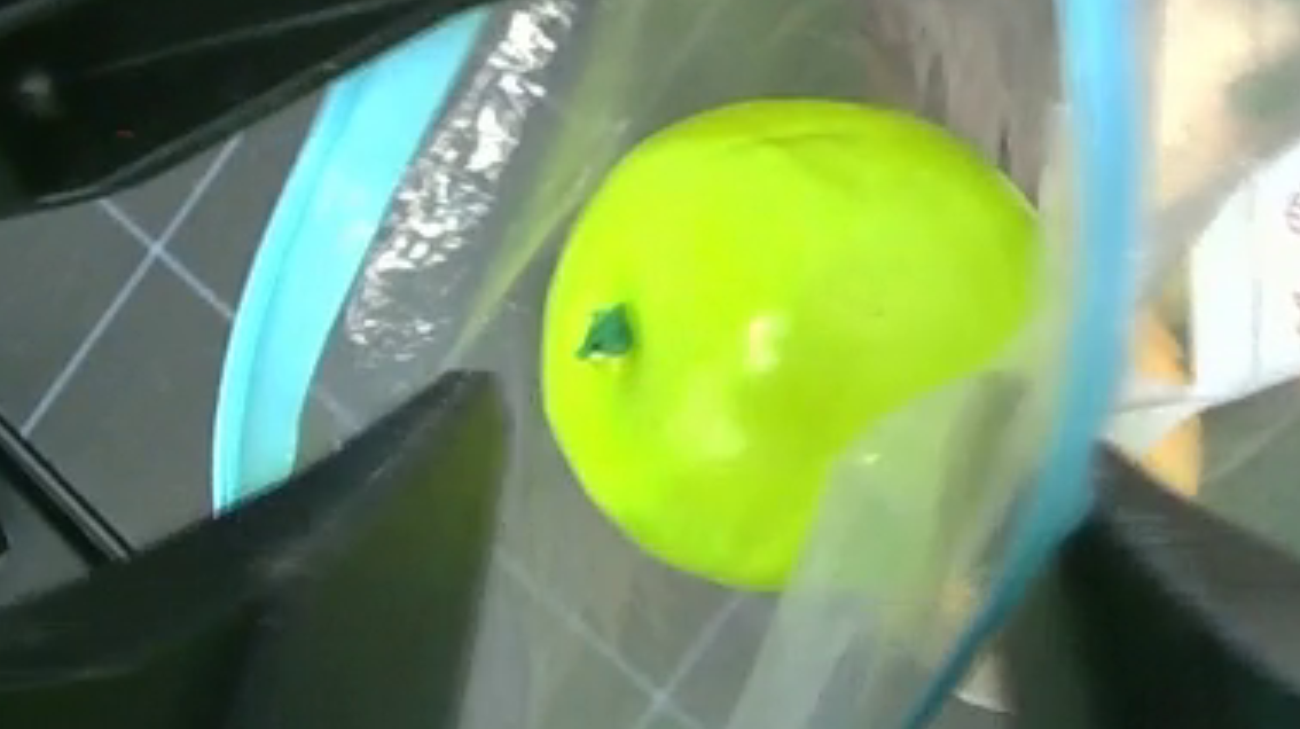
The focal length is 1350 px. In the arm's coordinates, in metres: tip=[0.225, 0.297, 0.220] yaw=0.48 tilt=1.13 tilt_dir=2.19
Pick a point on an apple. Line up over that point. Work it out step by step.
Apple: pixel (785, 266)
Going straight down, the gripper lands at: (802, 437)
Gap right in the image: about -0.001 m
Gap up in the image: about 0.023 m
Image right, in the arm's axes = (cos(yaw), sin(yaw)) = (cos(0.48), sin(0.48)) = (0.887, 0.462)
Image up, in the arm's axes = (-sin(yaw), cos(yaw)) = (-0.462, 0.887)
Move = gap right * image right + gap up * image up = -0.001 * (0.887, 0.462) + 0.023 * (-0.462, 0.887) = (-0.012, 0.020) m
Goal = tip + move = (0.225, 0.297) + (-0.012, 0.020) = (0.213, 0.317) m
Length of the move = sqrt((-0.012)^2 + 0.020^2) = 0.023 m
Lined up before the move (within 0.02 m)? 0.023 >= 0.02, so no
